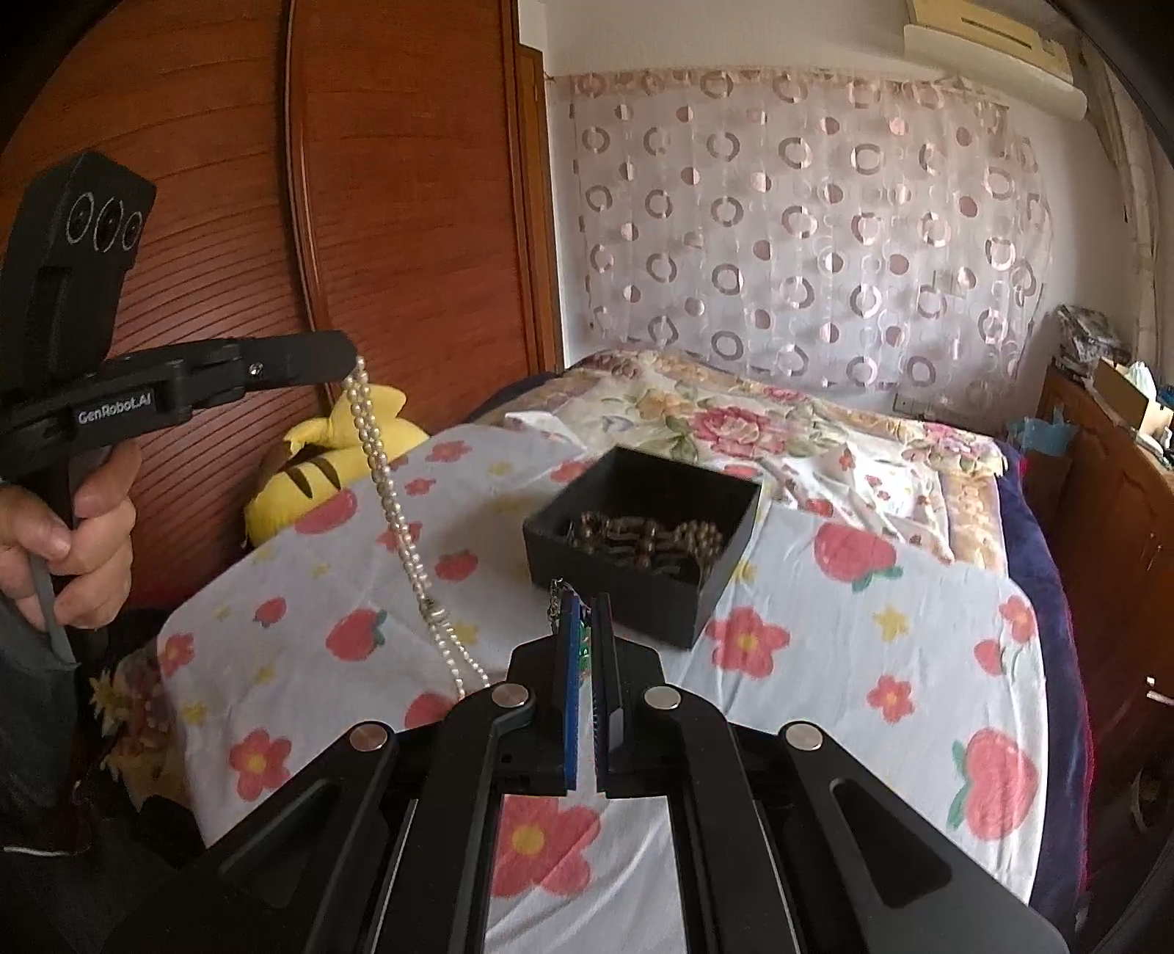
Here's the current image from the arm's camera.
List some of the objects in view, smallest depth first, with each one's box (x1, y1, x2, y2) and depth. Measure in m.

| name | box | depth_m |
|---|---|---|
| floral bedspread | [120, 395, 1047, 954] | 0.224 |
| black box | [522, 447, 760, 649] | 0.384 |
| yellow plush toy | [244, 385, 428, 546] | 0.714 |
| floral bedspread | [484, 350, 1006, 572] | 0.836 |

